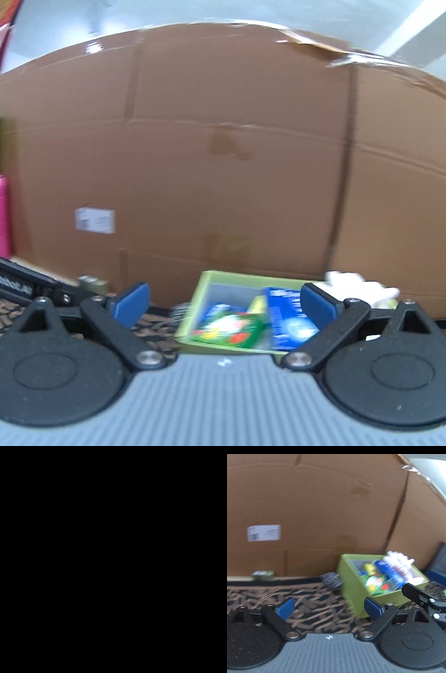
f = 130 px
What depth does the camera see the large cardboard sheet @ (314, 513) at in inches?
11.0
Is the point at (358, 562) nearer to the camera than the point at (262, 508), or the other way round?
point at (262, 508)
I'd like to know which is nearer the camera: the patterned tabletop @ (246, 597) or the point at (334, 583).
patterned tabletop @ (246, 597)
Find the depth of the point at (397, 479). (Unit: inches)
11.4
